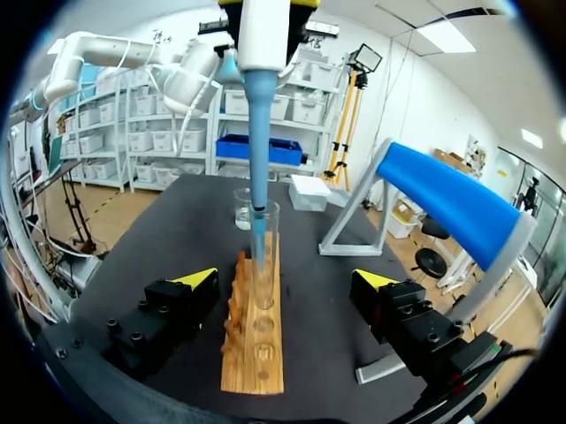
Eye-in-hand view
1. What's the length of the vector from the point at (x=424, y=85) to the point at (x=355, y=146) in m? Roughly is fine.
1.7 meters
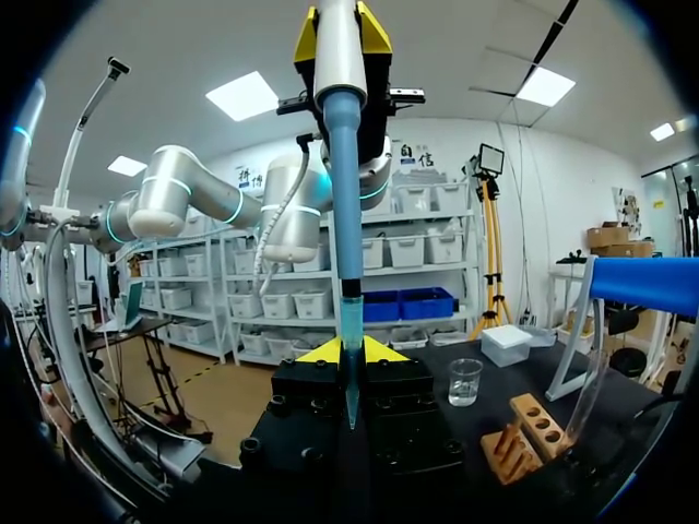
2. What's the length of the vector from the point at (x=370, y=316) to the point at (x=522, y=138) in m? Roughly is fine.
2.9 meters
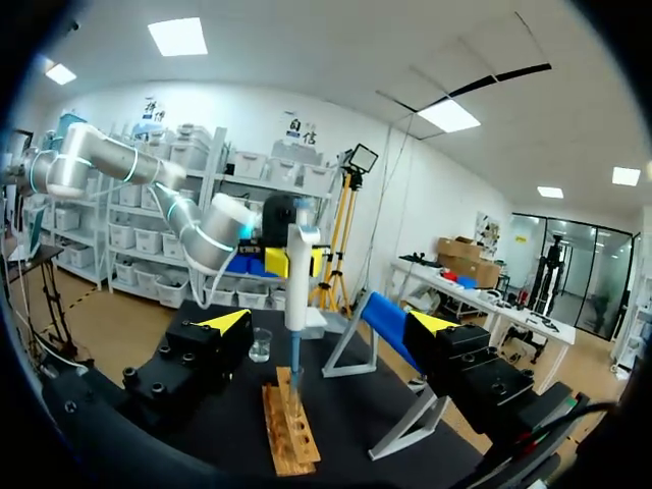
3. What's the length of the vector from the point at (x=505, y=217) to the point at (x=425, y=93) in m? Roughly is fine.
4.4 meters
